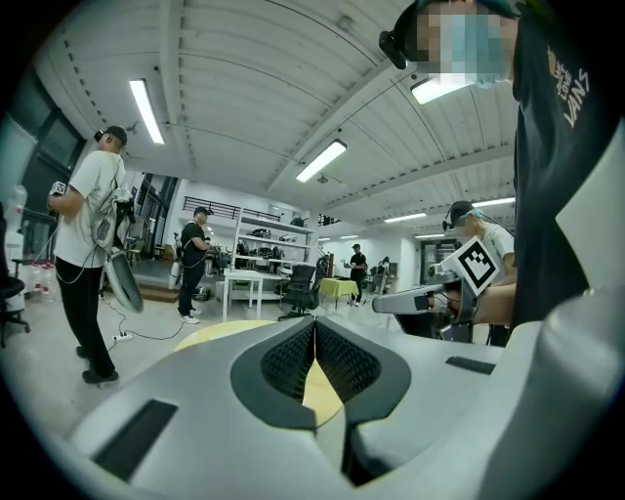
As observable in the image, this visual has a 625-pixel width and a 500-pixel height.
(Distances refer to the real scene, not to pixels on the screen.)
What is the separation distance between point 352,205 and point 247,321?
454.1 centimetres

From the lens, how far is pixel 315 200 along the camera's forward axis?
4579mm

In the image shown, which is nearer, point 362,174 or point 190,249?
point 190,249

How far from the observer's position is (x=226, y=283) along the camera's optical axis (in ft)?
6.268

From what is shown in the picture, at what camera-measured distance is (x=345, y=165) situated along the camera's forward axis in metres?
2.662

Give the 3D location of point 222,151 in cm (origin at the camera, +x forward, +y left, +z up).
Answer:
(231.0, 176.8, 185.9)

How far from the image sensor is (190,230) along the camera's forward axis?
5.856 feet

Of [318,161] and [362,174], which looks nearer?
[318,161]

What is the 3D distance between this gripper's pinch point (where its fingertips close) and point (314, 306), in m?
2.320

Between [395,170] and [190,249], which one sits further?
[395,170]

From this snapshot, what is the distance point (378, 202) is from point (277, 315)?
13.075 feet

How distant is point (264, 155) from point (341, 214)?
3361 millimetres

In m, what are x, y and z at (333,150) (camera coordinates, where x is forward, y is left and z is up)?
(1.818, -0.278, 1.332)

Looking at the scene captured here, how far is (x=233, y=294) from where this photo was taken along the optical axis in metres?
2.948

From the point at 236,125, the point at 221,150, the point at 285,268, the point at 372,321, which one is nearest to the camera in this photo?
the point at 236,125

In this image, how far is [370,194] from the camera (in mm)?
3403

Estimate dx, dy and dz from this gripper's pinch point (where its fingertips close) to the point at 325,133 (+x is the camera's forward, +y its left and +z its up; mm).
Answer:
(1789, -179, 1773)

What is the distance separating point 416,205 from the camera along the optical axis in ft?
12.494

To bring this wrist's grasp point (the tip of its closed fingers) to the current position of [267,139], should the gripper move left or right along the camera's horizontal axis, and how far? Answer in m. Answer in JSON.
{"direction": "left", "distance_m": 0.772}

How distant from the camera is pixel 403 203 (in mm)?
3855

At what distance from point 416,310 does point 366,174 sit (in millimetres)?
3298

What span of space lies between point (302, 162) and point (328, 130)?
2.900 ft

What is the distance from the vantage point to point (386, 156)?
2.204m

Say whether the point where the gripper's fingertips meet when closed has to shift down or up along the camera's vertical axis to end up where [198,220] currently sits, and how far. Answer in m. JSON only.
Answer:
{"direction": "up", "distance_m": 0.493}

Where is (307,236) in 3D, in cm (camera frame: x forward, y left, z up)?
(445.0, 18.6, 32.0)

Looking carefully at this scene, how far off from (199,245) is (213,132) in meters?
1.857

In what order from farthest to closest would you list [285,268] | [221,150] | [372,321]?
1. [285,268]
2. [372,321]
3. [221,150]
